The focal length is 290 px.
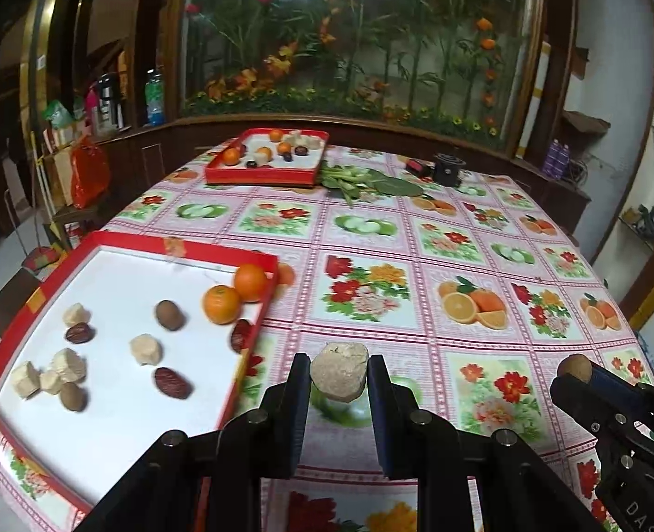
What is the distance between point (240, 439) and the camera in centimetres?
6.7

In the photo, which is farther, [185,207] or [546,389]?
[185,207]

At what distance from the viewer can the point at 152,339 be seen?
176mm

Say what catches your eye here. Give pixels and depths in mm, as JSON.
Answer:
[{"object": "pale beige lumpy fruit", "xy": [340, 378], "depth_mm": 110}, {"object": "fruit-print tablecloth", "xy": [434, 253], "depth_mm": 328}, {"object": "small black stand", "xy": [448, 169], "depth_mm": 515}]

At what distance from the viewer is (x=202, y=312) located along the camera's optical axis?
22.2 centimetres

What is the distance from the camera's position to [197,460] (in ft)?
0.201

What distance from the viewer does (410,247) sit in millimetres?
330

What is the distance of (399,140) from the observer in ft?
3.764

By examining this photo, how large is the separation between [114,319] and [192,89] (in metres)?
1.356

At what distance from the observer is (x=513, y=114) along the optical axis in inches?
41.35

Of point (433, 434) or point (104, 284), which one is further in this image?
point (104, 284)

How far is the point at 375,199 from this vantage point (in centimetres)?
43.0

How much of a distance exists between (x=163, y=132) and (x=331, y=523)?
4.880 ft

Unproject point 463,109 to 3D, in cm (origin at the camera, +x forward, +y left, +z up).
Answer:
(112.6, -64.6, 77.7)

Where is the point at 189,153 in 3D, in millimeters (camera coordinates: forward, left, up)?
(1206, 671, 556)

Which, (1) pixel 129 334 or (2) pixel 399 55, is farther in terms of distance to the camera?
(2) pixel 399 55

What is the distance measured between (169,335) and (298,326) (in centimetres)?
10.6

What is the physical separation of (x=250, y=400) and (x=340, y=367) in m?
0.094
